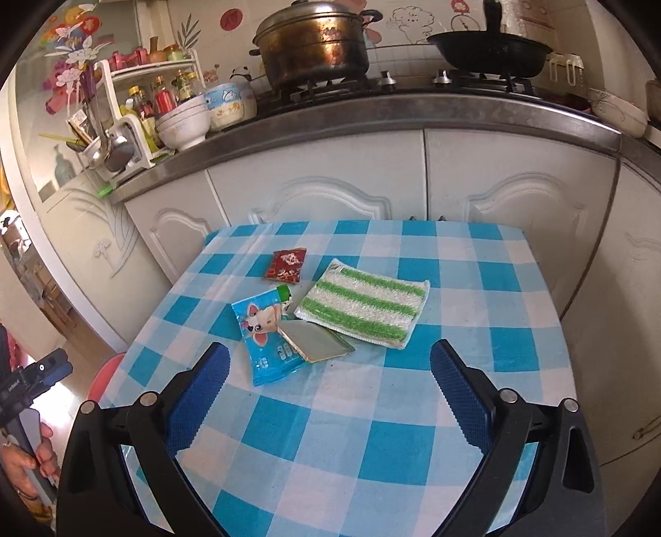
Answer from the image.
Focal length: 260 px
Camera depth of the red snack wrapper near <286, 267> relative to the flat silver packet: farther.
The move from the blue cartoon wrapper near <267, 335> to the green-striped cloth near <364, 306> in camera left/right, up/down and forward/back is 10.6 cm to the right, 3.4 cm up and 0.3 cm back.
